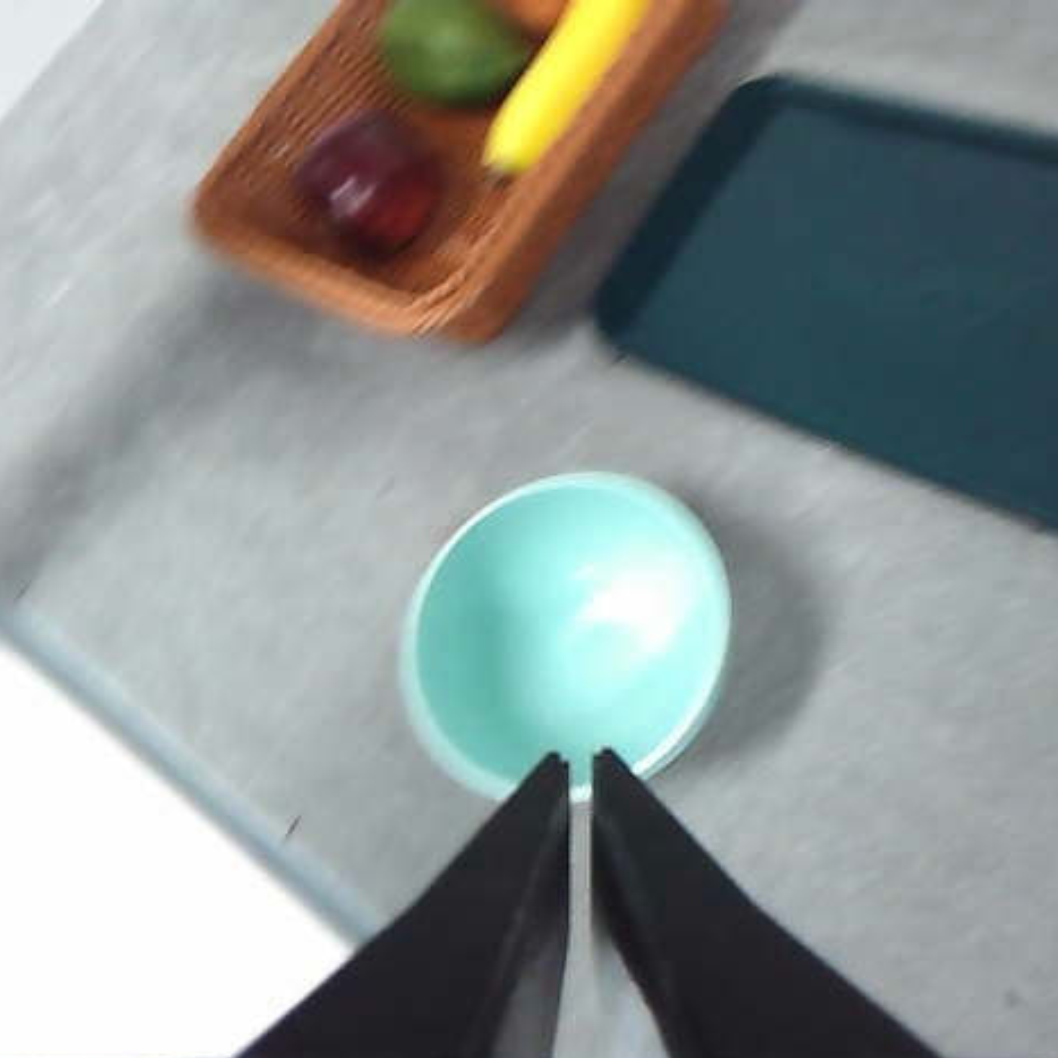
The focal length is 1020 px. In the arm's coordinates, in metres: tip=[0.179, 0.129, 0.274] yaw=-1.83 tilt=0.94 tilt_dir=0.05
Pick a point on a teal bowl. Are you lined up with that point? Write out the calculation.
Teal bowl: at (567, 633)
Where the gripper would land if it went straight down: (869, 992)
Error right in the image ≈ -0.099 m
Error up in the image ≈ 0.133 m
Image right, in the arm's axes = (cos(yaw), sin(yaw)) = (cos(-1.83), sin(-1.83)) = (-0.256, -0.967)
Image up, in the arm's axes = (-sin(yaw), cos(yaw)) = (0.967, -0.256)
Move = error right · image right + error up · image up = -0.099 · (-0.256, -0.967) + 0.133 · (0.967, -0.256) = (0.154, 0.062) m
Goal = tip + move = (0.179, 0.129) + (0.154, 0.062) = (0.333, 0.191) m
Length of the move = √(0.154² + 0.062²) = 0.166 m
Lined up (within 0.02 m)? 0.166 ≥ 0.02, so no
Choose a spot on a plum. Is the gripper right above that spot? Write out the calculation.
Plum: at (370, 180)
Where the gripper would land if it went straight down: (869, 992)
Error right in the image ≈ -0.178 m
Error up in the image ≈ 0.354 m
Image right, in the arm's axes = (cos(yaw), sin(yaw)) = (cos(-1.83), sin(-1.83)) = (-0.256, -0.967)
Image up, in the arm's axes = (-sin(yaw), cos(yaw)) = (0.967, -0.256)
Move = error right · image right + error up · image up = -0.178 · (-0.256, -0.967) + 0.354 · (0.967, -0.256) = (0.388, 0.082) m
Goal = tip + move = (0.179, 0.129) + (0.388, 0.082) = (0.567, 0.211) m
Length of the move = √(0.388² + 0.082²) = 0.397 m
Lined up (within 0.02 m)? 0.397 ≥ 0.02, so no
